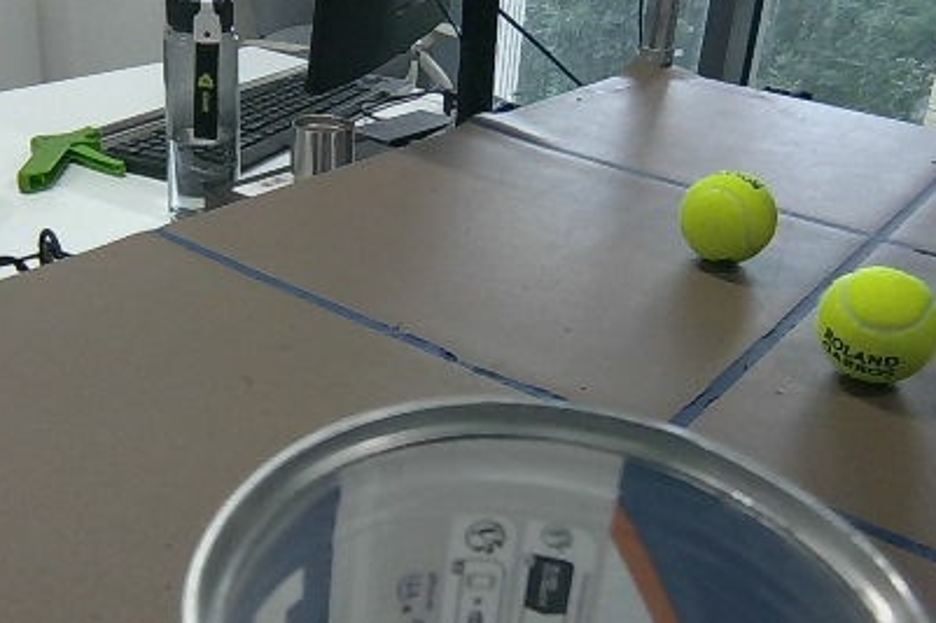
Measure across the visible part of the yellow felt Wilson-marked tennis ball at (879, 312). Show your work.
Physical span ≈ 6.7 cm
Opposite edges: (879, 267), (879, 383)
Span in the image = 383 − 267 = 116 px
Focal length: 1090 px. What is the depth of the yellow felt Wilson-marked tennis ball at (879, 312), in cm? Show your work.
Depth = focal length × physical span ÷ span in the image = 1090 × 6.7 ÷ 116 = 63.0 cm
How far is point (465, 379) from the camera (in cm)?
61.1
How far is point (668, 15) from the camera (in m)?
1.288
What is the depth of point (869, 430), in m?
0.589
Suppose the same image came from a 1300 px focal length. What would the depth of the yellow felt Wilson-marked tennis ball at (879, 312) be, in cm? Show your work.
Depth = focal length × physical span ÷ span in the image = 1300 × 6.7 ÷ 116 = 75.1 cm
